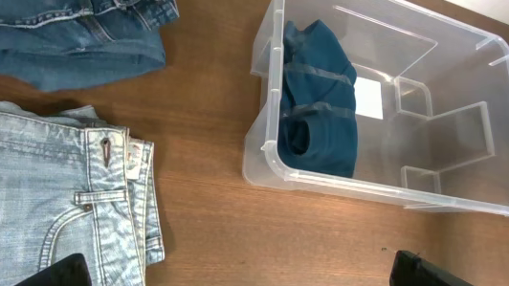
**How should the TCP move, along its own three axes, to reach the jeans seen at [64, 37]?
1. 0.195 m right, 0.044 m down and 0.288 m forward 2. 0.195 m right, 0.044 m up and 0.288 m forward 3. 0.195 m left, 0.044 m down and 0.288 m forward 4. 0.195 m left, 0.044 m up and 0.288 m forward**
4

